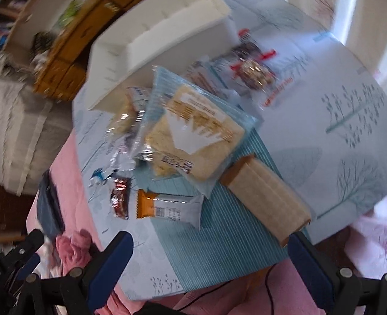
Using depth, how far is the tan wafer pack near x=268, y=197 from the point at x=159, y=51? A rough figure will do. Tell me briefly.
25 cm or so.

Using depth, how far is the point at x=346, y=93 from the point at x=93, y=82? A rough figure will do. Tell me briefly.
47 cm or so.

Using depth, how far is the point at x=63, y=113 from the point at x=208, y=234? A rough figure will do. Tell me briefly.
153 cm or so.

Using depth, how far is the point at x=149, y=148 from the point at x=194, y=45? A rough figure will do. Tell me briefly.
17 cm or so.

Would you say the tan wafer pack near x=268, y=197 or the point at x=208, y=234 is farther from the camera? Tell me briefly.
the point at x=208, y=234

